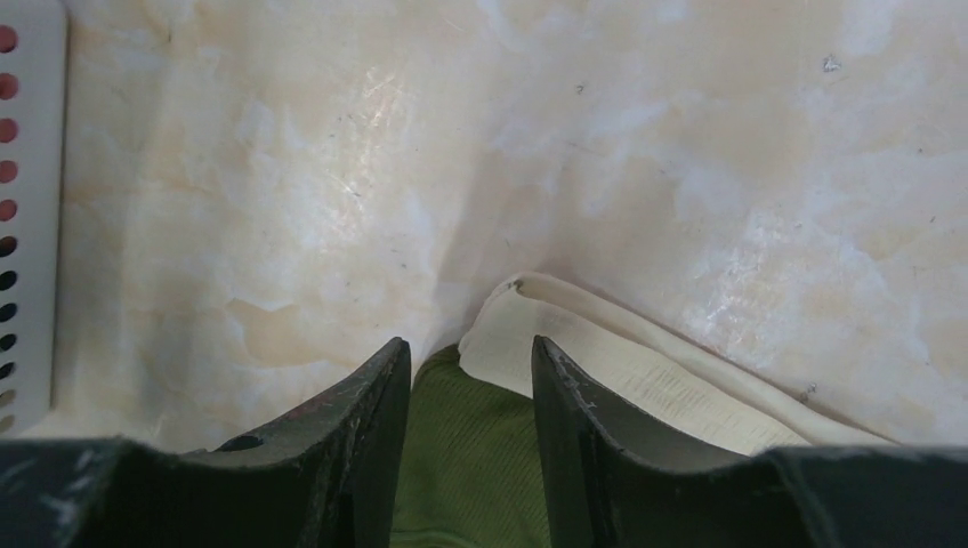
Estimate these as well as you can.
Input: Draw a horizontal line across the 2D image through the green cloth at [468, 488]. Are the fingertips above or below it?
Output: above
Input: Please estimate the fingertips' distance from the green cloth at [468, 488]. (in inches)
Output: 3 inches
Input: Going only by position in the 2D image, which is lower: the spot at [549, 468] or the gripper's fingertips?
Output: the spot at [549, 468]
